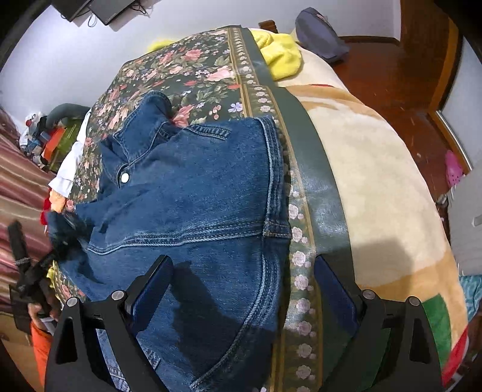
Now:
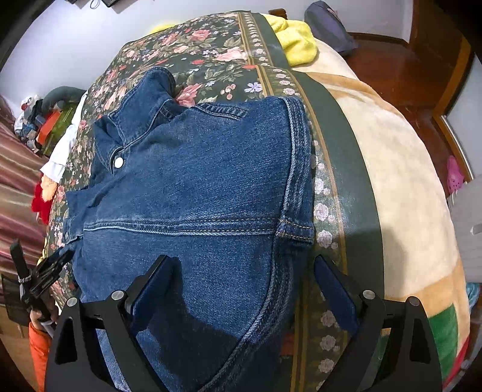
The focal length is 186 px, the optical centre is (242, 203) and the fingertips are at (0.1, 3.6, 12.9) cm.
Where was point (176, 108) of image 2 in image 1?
[172, 129]
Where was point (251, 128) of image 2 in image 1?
[235, 147]
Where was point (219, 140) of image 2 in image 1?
[209, 161]
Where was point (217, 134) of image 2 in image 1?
[207, 153]
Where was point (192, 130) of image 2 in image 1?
[186, 149]
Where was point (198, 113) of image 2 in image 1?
[189, 134]
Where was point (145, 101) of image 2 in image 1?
[144, 123]
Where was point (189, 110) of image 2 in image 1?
[182, 131]
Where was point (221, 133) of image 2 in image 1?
[210, 152]
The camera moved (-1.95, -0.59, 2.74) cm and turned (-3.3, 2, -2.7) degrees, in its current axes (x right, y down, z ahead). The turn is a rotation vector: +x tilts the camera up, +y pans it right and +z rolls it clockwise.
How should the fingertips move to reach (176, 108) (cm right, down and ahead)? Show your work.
Same point in image 1: (172, 129)
Lens distortion: too large to triangulate
Estimated depth ≈ 17.5 cm
Right of the camera ≈ -7.3 cm
Down from the camera ≈ -10.5 cm
Offset = (right, down, depth) − fingertips = (-7.3, -10.5, 17.5) − (0.1, 3.6, 12.9) = (-7.4, -14.1, 4.6) cm
If I closed now, would that point be between the fingertips? no
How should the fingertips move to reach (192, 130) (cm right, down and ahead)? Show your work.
Same point in image 1: (186, 149)
Lens distortion: too large to triangulate
Estimated depth ≈ 15.5 cm
Right of the camera ≈ -4.5 cm
Down from the camera ≈ -6.6 cm
Offset = (right, down, depth) − fingertips = (-4.5, -6.6, 15.5) − (0.1, 3.6, 12.9) = (-4.6, -10.2, 2.6) cm
If I closed now, would that point be between the fingertips? no
